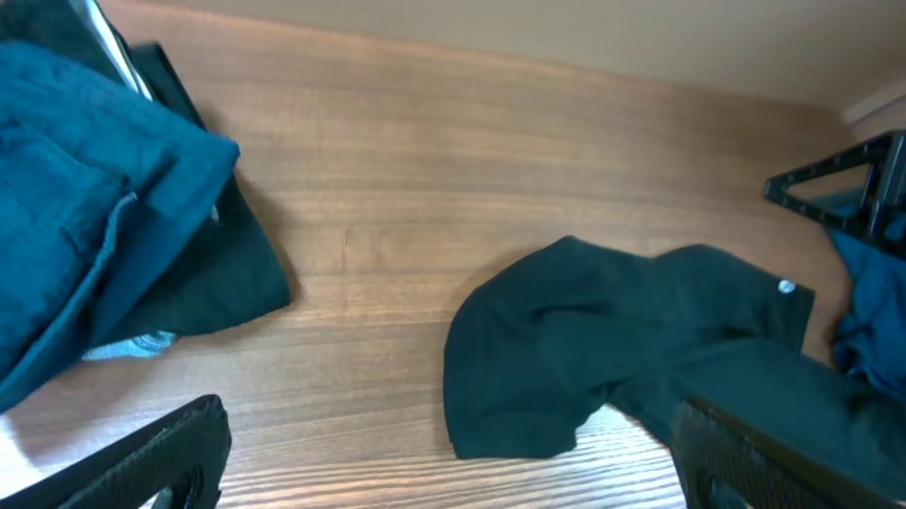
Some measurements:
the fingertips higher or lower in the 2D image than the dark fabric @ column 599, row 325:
lower
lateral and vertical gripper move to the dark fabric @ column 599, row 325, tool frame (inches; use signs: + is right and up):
(+6.1, -8.4)
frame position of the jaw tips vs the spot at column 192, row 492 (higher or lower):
higher
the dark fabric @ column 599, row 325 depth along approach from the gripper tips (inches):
13.4
